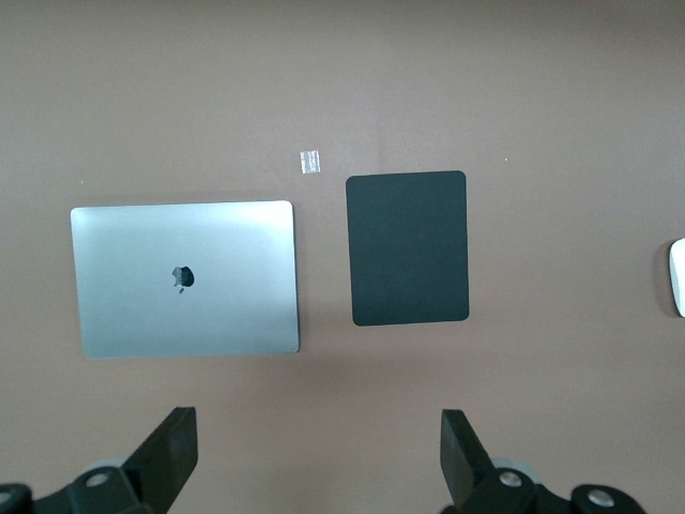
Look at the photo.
### What's the approach distance from the fingertips to the small pale tag seen at (309, 162)?
Approximately 406 millimetres.

### I'm the arm. In my wrist camera, how far is the small pale tag seen at (309, 162) above or below where I'm pointing?
160 millimetres up.

### Estimate the left/right move needed to align the gripper with the small pale tag seen at (309, 162).
39 millimetres left.

